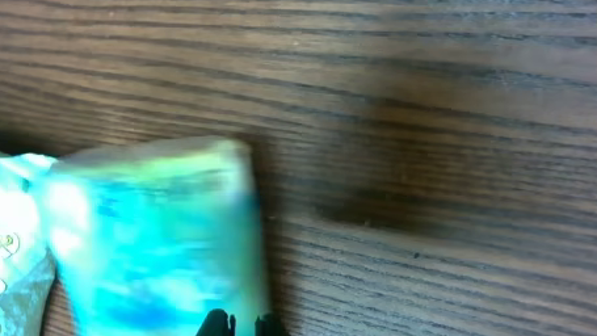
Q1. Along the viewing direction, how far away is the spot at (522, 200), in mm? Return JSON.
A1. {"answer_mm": 111}

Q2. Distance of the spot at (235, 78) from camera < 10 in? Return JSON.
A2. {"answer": true}

